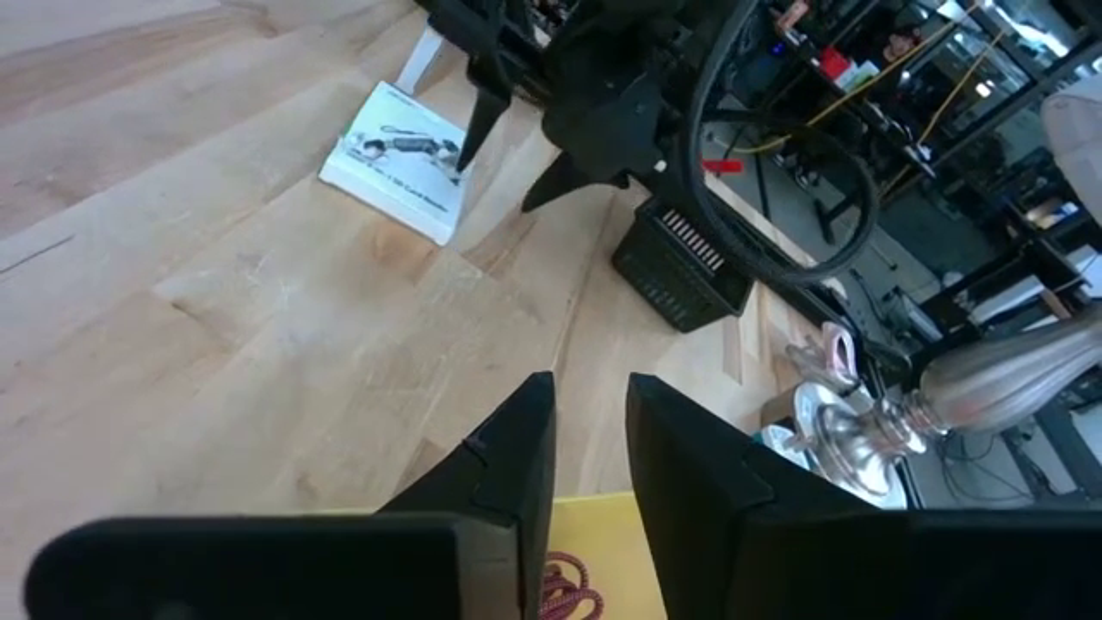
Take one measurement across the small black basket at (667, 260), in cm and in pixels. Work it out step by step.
True size ≈ 10.1 cm
Edge pixels: (632, 225), (725, 316)
Size in pixels = √((725 - 632)² + (316 - 225)²) = 130 px
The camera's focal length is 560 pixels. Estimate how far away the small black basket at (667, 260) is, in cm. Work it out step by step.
Distance = focal length · true size / size in pixels = 560 · 10.1 / 130 = 43.5 cm
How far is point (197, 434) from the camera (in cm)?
21.1
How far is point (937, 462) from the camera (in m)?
2.772
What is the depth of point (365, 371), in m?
0.272
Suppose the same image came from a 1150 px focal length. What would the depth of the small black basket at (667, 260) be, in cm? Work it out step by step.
Distance = focal length · true size / size in pixels = 1150 · 10.1 / 130 = 89.3 cm
